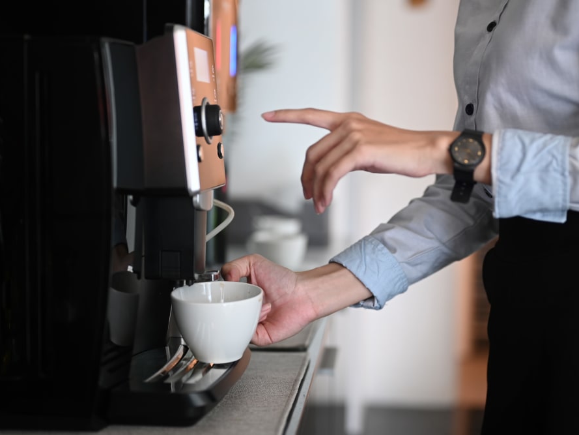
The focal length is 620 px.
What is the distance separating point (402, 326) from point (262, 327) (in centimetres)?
214

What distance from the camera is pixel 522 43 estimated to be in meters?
0.74

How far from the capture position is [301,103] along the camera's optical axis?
8.76 ft

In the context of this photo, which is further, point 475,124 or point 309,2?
point 309,2

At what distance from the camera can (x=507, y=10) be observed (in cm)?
79

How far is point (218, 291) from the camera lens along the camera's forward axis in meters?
0.73

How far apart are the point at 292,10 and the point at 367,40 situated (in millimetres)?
381

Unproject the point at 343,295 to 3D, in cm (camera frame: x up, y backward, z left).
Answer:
(-11, -86, -7)

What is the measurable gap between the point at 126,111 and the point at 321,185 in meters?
0.20

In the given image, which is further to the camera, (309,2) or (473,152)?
(309,2)

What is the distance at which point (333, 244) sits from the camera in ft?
7.82

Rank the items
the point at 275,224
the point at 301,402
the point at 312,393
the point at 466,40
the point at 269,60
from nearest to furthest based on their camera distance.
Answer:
1. the point at 301,402
2. the point at 466,40
3. the point at 312,393
4. the point at 275,224
5. the point at 269,60

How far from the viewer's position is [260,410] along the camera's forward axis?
0.65 meters

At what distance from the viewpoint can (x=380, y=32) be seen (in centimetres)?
280

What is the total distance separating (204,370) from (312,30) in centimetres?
216

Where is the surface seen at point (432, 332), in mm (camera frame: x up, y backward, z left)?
(-528, -2861, -657)

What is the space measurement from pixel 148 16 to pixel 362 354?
92.9 inches

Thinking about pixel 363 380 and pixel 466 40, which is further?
pixel 363 380

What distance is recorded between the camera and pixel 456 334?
2.85 metres

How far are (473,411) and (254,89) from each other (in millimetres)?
1746

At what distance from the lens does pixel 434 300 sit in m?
2.84

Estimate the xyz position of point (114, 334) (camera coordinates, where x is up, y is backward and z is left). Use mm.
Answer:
(-120, -641, 179)

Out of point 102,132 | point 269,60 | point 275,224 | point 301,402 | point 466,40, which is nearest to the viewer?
point 102,132
